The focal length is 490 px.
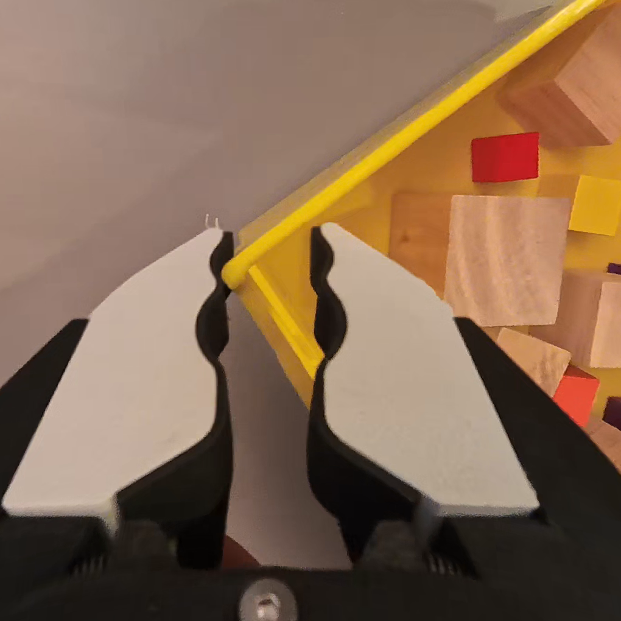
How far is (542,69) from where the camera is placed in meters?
0.203

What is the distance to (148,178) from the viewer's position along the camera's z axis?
0.664ft

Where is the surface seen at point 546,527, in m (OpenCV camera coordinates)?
(0.028, 0.026, 0.065)

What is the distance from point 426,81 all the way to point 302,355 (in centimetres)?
15.1

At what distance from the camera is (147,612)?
0.050m

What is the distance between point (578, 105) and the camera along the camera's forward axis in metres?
0.198

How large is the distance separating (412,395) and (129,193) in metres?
0.167

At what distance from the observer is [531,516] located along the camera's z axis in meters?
0.066

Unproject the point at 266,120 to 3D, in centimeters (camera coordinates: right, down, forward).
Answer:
(-2.0, -8.5, 20.8)

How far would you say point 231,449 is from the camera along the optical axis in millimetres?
80

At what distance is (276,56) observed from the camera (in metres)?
0.202

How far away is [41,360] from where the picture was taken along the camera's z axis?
8.1 centimetres

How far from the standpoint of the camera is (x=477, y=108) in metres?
0.224

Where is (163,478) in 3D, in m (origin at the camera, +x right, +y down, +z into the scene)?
(-0.020, 0.022, 0.066)

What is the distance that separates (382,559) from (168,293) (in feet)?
0.205
